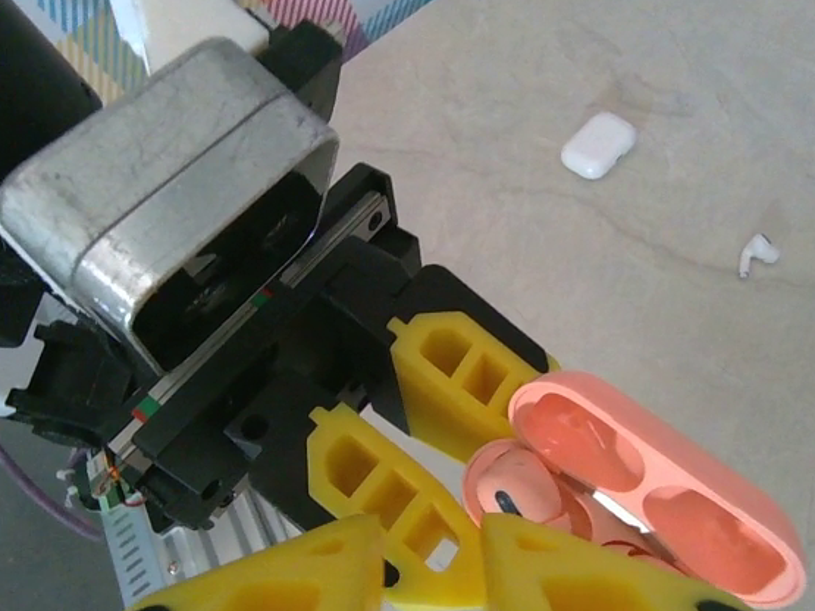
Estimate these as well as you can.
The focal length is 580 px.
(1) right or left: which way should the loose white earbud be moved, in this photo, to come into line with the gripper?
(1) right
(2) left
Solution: 2
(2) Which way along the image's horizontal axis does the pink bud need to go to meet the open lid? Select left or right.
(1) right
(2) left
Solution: 1
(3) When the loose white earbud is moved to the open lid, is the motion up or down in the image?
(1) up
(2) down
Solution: 2
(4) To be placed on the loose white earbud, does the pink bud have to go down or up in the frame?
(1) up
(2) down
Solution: 1
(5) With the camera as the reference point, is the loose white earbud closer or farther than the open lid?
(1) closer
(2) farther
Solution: 2
